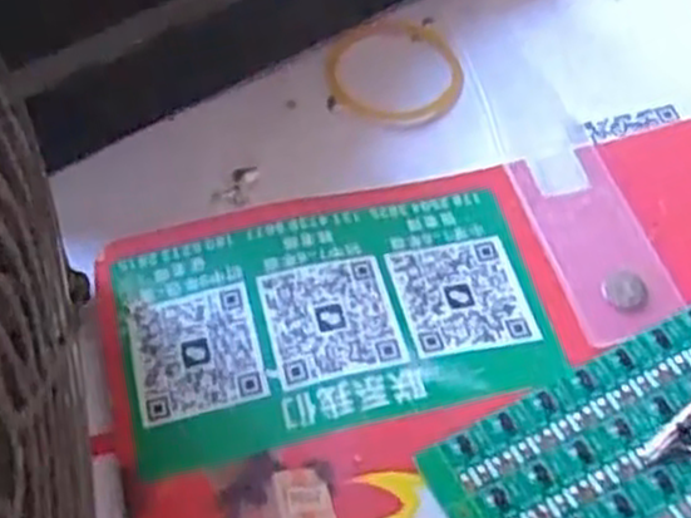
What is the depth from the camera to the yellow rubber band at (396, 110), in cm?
22.4
